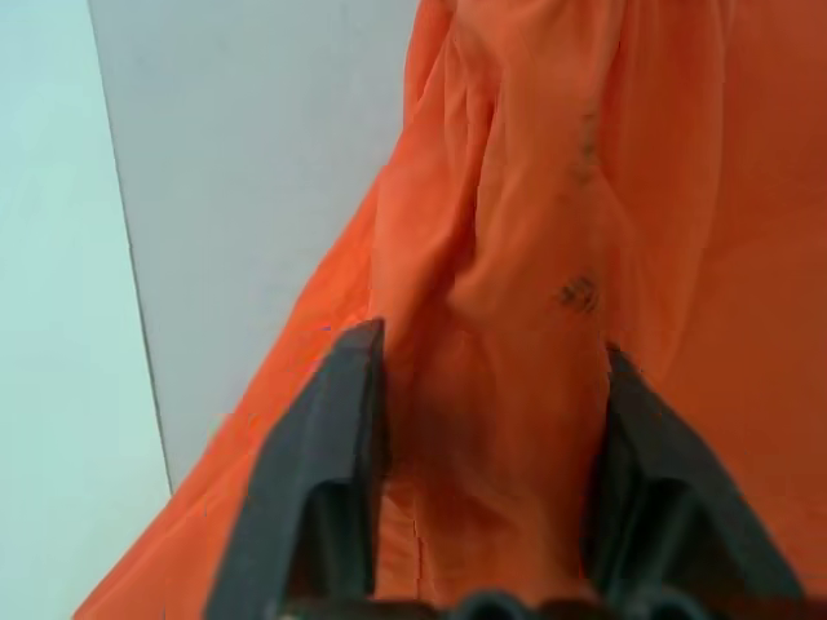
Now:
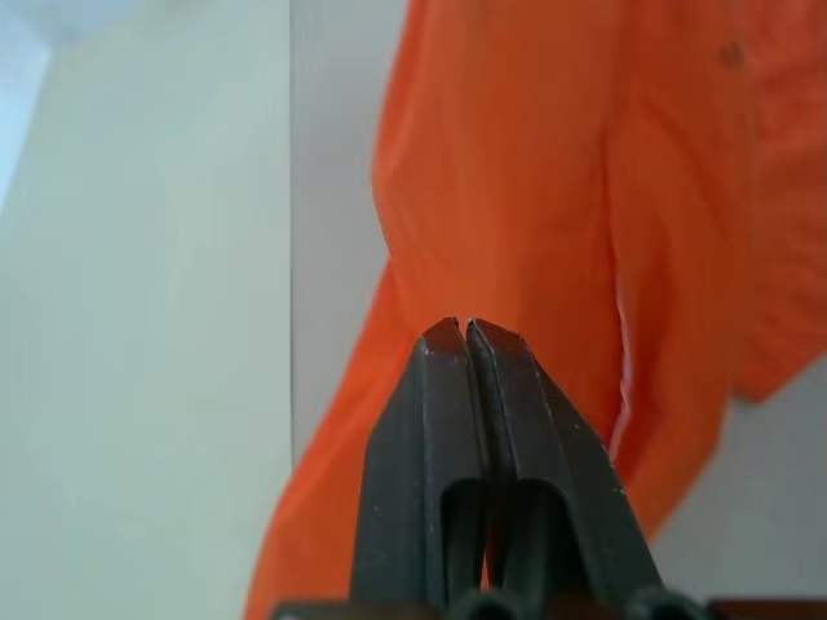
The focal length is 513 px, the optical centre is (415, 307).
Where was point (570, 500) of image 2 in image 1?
on the gripper
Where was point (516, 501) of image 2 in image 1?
on the gripper
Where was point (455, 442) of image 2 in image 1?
on the gripper
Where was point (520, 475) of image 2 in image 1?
on the gripper
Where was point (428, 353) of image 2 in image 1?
on the gripper
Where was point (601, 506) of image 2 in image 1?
on the gripper
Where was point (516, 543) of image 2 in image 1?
on the gripper
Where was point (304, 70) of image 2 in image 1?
out of view
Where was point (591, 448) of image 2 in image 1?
on the gripper
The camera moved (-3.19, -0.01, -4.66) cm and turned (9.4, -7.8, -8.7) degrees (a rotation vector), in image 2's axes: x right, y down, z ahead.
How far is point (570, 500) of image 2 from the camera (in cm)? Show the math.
Match in image 1: it moves with the camera, so can't triangulate
Depth ≈ 5.9 cm
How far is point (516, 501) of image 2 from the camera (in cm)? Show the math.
Match in image 1: it moves with the camera, so can't triangulate
Depth ≈ 6.3 cm
